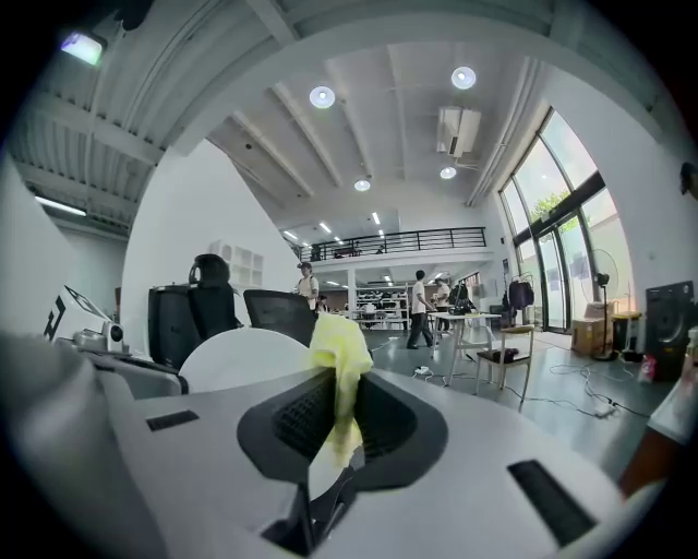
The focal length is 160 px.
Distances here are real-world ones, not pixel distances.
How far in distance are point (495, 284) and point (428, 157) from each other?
467.2 centimetres

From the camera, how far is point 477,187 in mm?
4104

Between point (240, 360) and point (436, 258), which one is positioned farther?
point (436, 258)

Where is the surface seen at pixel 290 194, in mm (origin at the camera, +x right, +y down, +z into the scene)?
(-2421, -3775, 6111)

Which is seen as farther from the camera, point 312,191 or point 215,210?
point 312,191

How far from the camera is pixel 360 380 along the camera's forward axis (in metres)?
0.090

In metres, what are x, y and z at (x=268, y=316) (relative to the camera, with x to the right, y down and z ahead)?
(-0.399, 0.150, 0.766)

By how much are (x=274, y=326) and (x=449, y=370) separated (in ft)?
5.807

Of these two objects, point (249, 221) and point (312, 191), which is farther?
point (312, 191)

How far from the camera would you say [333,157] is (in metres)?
4.756

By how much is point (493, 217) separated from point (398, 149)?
12.372ft

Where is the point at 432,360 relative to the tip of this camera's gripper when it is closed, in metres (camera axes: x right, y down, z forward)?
(1.297, 1.106, 2.159)

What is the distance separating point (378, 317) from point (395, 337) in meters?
1.389

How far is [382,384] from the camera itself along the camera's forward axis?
76 mm

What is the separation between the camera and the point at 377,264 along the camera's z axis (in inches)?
226.41

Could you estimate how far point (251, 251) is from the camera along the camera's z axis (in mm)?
2756

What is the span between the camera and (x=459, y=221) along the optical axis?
5.123m

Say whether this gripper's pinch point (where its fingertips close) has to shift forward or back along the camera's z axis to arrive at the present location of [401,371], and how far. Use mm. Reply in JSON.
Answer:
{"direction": "forward", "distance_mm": 1905}

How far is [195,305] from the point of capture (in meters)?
0.757

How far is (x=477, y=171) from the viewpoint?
3.985 metres

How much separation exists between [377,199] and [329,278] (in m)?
3.575

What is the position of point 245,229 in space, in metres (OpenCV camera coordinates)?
(-1.896, -1.033, 2.656)

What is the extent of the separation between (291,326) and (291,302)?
6.53 inches

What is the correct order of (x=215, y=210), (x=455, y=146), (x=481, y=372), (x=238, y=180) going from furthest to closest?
(x=455, y=146)
(x=238, y=180)
(x=215, y=210)
(x=481, y=372)

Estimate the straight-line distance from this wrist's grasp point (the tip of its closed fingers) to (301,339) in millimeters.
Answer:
861

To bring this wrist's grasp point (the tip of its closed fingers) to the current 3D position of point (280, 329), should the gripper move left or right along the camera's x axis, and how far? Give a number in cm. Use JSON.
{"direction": "left", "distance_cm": 34.0}

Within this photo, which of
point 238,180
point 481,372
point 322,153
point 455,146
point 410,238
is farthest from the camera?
point 410,238
